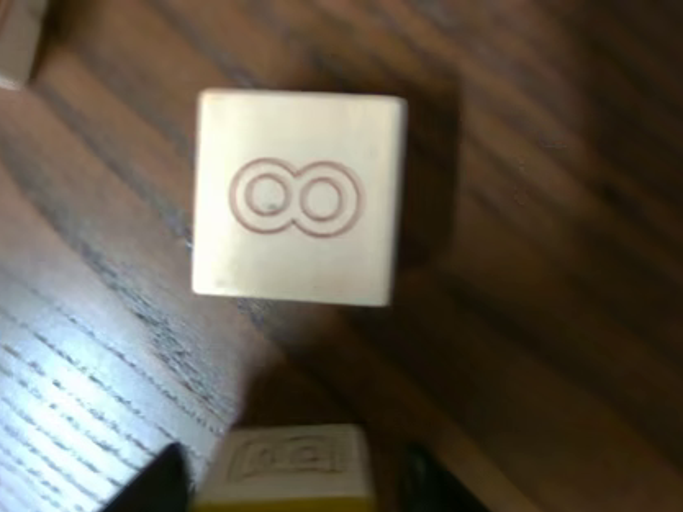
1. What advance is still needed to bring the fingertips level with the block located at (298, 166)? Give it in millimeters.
5 mm
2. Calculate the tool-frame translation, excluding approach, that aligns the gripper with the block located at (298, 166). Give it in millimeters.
right: 2 mm; up: 56 mm
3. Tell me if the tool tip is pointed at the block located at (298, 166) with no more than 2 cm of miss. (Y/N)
N
